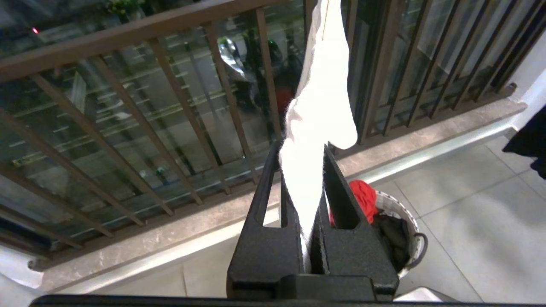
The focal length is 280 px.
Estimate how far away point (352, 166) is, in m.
1.238
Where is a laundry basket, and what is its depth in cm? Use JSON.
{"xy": [387, 203], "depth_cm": 107.9}
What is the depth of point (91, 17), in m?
0.558
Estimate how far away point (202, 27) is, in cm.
63.2
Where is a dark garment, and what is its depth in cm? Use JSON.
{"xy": [389, 226], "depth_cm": 101.0}
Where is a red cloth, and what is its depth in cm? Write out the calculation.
Pixel: (363, 191)
Edge pixels: (357, 179), (375, 213)
Size in pixels = sqrt((375 - 357)^2 + (213 - 179)^2) = 38 px
True size: about 14.0 cm
Depth = focal length * true size / size in pixels = 280 * 14.0 / 38 = 103.2 cm
